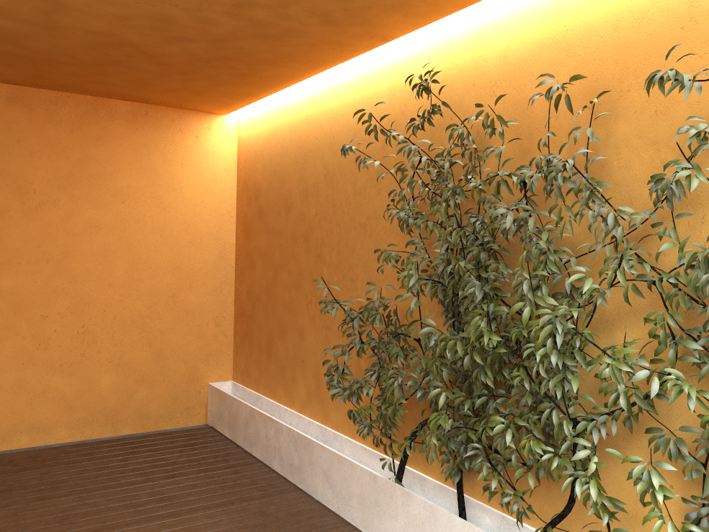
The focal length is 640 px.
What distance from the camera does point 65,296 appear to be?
216 inches

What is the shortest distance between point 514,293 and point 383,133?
1.45 meters

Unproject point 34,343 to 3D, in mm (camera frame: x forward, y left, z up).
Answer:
(5368, 2680, -649)

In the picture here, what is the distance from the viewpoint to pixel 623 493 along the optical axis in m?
2.68

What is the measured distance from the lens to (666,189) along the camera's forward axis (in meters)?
2.35

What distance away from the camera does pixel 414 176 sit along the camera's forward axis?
389cm

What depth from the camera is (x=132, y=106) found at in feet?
18.8

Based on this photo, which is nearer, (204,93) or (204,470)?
(204,470)

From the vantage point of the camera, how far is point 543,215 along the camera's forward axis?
10.0ft

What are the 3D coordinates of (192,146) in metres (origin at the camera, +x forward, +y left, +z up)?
(6.03, 1.53, 1.13)

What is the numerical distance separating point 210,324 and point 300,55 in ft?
9.72

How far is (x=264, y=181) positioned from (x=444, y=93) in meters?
2.48

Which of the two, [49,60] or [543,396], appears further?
[49,60]

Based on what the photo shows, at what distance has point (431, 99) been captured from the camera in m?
3.76

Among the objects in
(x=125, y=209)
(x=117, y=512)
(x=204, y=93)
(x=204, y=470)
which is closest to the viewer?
(x=117, y=512)

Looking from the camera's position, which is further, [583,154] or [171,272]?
[171,272]

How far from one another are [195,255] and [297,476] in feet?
8.05

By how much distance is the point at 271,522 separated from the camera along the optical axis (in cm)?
399

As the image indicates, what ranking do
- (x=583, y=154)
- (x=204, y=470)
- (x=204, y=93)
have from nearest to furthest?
1. (x=583, y=154)
2. (x=204, y=470)
3. (x=204, y=93)

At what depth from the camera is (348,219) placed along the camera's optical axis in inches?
179

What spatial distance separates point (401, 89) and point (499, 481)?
7.80ft

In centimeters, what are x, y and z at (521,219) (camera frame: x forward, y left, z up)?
(281, -73, 20)

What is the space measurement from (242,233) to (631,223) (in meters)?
4.15
